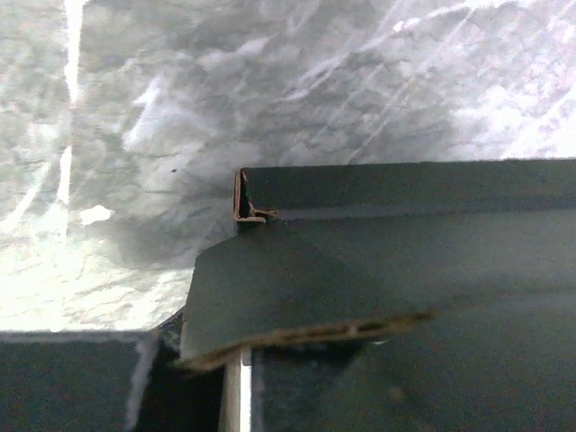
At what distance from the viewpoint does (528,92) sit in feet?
0.53

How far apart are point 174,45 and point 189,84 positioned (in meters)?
0.01

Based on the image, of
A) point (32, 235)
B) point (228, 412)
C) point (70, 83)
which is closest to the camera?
point (228, 412)

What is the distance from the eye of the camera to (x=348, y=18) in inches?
4.25

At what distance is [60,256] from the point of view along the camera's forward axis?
11.7 cm

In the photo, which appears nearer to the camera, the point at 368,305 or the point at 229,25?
the point at 368,305

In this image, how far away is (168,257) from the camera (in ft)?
0.45

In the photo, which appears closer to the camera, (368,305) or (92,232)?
(368,305)

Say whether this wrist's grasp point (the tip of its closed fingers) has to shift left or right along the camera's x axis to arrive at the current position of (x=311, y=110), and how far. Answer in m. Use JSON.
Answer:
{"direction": "right", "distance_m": 0.019}

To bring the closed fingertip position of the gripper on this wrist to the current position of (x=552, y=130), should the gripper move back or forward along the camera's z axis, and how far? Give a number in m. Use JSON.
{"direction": "forward", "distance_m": 0.037}

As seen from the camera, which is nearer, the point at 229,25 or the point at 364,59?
the point at 229,25

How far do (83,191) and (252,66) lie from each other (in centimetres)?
5.9

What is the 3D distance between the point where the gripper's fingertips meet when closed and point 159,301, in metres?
0.04

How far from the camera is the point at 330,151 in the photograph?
0.14 m

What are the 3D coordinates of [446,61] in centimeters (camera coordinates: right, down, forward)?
(5.3, -5.2, 13.2)

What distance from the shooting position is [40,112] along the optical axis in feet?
0.29

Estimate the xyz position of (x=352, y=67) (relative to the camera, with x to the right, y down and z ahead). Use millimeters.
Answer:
(19, -45, 118)

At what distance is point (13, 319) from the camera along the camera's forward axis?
0.411ft

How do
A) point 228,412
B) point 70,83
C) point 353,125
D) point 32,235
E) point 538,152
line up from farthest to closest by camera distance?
point 538,152
point 353,125
point 32,235
point 70,83
point 228,412

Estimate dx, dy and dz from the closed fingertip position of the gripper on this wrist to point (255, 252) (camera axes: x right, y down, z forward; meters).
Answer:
(0.004, -0.009, -0.048)

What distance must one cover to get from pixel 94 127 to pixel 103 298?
0.220 ft

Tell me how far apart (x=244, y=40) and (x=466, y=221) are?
7.6 centimetres

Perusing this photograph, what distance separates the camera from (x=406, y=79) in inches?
5.13

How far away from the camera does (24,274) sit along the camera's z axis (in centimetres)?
11.6

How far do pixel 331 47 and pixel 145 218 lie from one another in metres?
0.08

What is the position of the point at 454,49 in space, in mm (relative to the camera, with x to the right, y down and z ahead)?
(55, -55, 130)

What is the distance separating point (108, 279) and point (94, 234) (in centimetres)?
2.1
